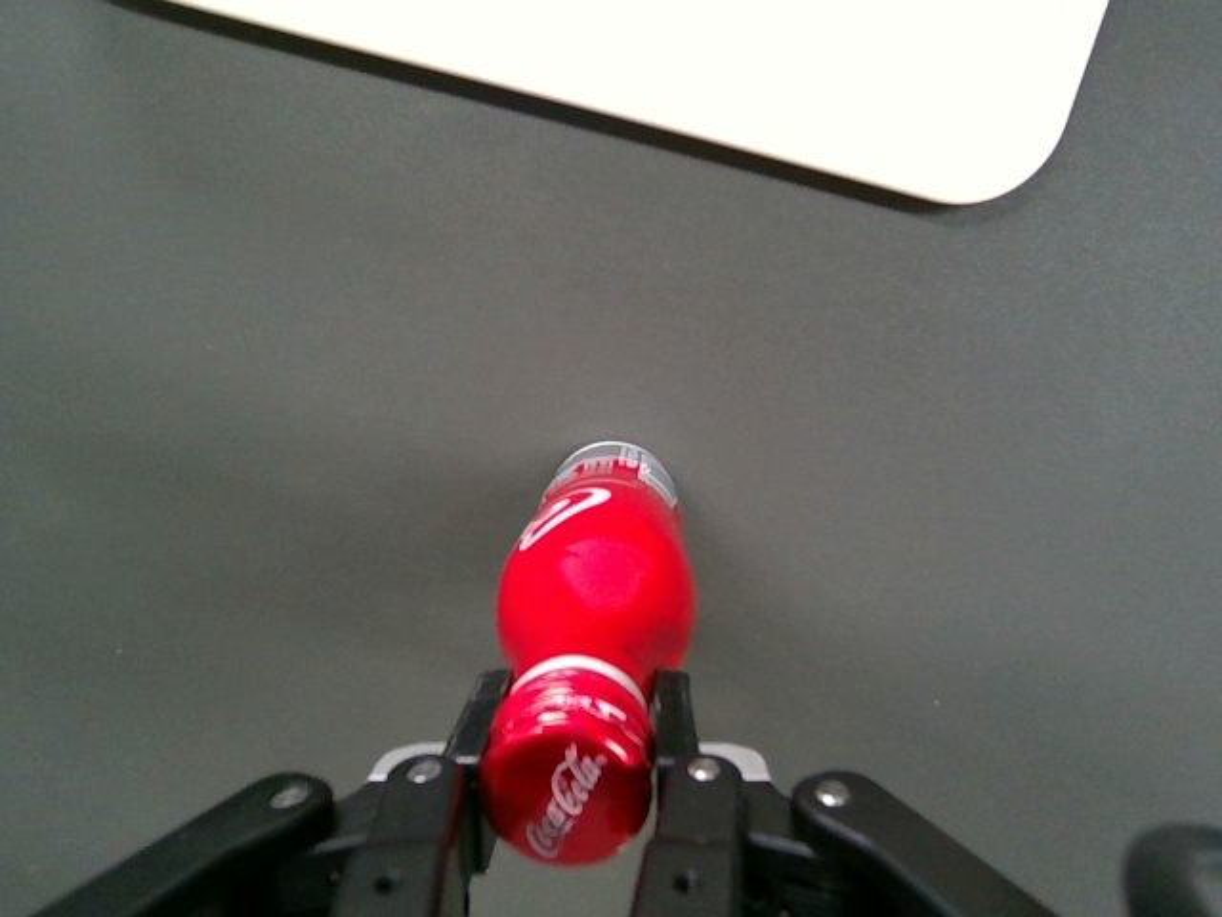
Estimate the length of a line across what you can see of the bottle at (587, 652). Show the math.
True span ≈ 3.9 cm
Edges: (501, 644), (679, 662)
Span in the image = sqrt((679 - 501)^2 + (662 - 644)^2) = 179 px
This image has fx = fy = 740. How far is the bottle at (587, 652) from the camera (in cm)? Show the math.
Depth = focal length * true span / span in the image = 740 * 3.9 / 179 = 16.1 cm
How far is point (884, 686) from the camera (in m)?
0.30
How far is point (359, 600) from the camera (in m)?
0.30
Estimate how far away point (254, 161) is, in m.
0.27
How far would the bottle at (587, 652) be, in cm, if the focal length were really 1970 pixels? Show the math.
Depth = focal length * true span / span in the image = 1970 * 3.9 / 179 = 42.9 cm
